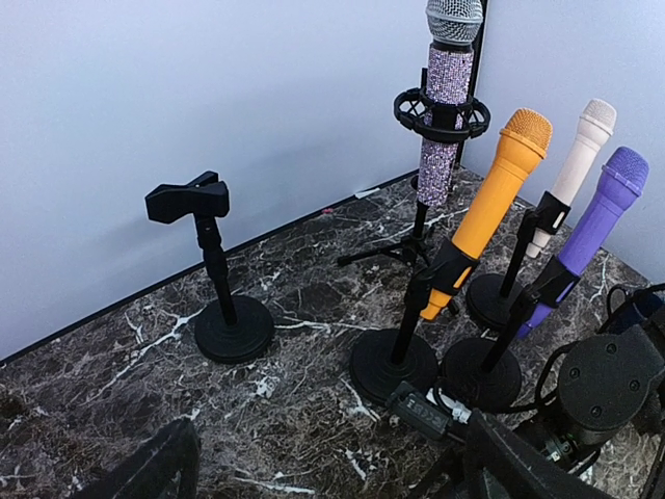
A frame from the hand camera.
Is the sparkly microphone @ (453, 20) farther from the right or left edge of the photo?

left

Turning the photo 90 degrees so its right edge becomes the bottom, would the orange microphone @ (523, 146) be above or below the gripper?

below

